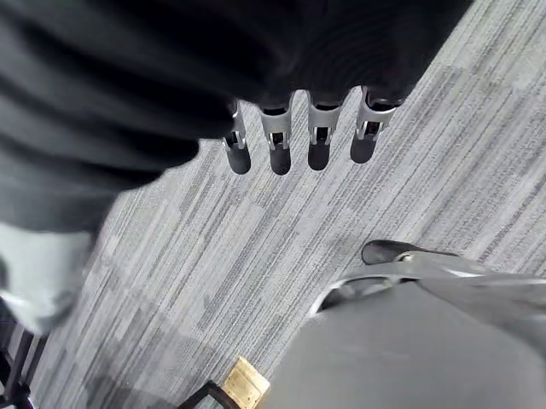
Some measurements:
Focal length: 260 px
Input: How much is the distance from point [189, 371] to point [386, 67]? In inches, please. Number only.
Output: 34.3
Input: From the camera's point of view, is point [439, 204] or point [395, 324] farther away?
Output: point [439, 204]
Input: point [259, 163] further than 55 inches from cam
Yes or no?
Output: no
